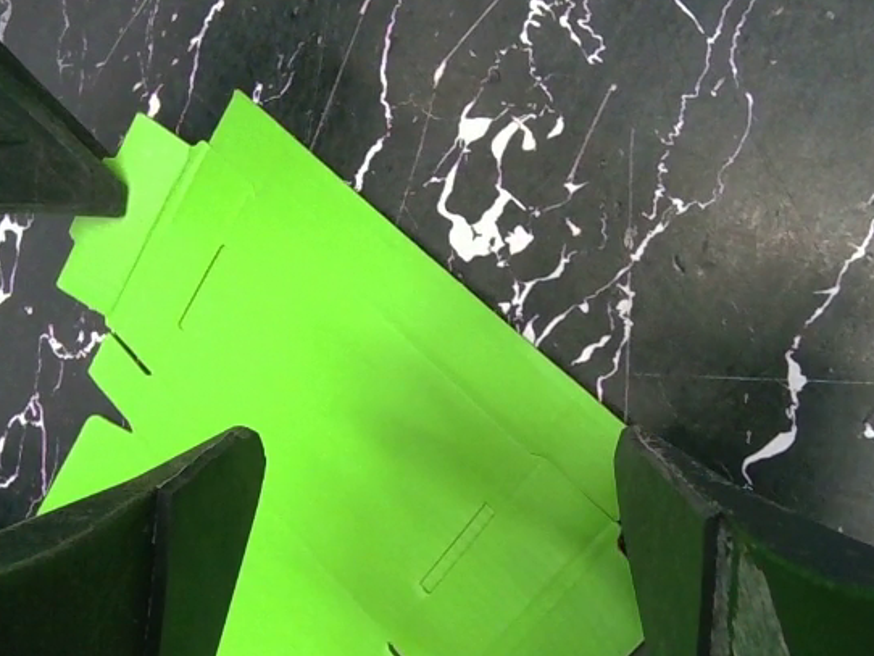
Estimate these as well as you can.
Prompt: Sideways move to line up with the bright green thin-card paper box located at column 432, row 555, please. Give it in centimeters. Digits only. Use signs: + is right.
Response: -0.3

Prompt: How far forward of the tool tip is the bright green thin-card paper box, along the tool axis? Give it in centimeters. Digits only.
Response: 0.6

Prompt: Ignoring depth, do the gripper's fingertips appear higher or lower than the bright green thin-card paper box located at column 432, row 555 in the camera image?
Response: higher

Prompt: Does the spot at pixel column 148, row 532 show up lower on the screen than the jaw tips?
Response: yes

